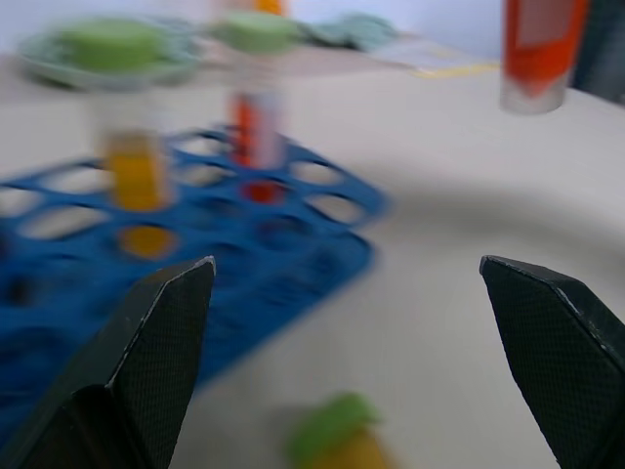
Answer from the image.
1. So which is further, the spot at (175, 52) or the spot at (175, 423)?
spot at (175, 52)
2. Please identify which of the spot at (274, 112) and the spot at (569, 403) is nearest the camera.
spot at (569, 403)
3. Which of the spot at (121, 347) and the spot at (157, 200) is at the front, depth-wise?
spot at (121, 347)
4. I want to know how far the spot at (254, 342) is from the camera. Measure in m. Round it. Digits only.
0.17
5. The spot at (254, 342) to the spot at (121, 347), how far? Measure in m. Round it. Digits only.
0.12
